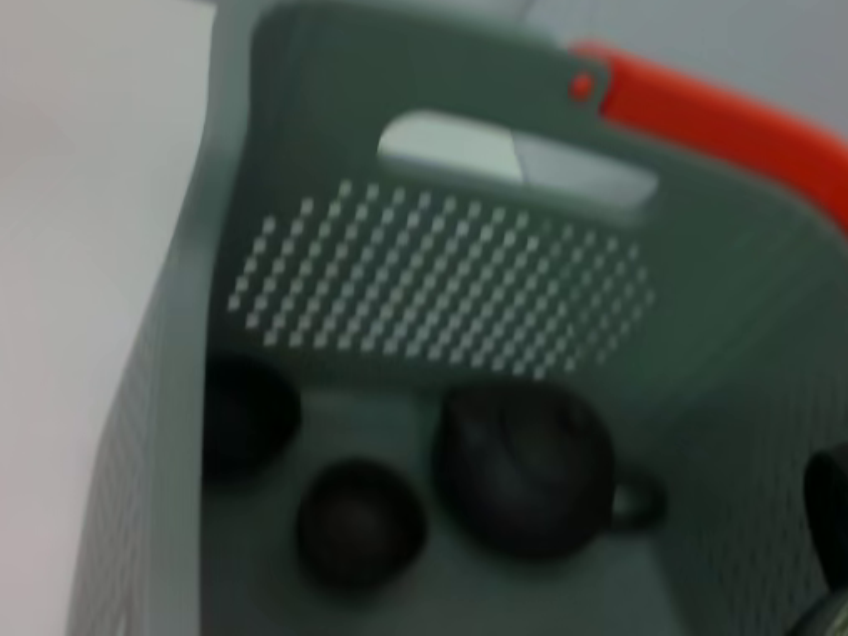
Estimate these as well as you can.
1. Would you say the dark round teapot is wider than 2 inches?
Yes.
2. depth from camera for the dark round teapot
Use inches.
15.8 inches.
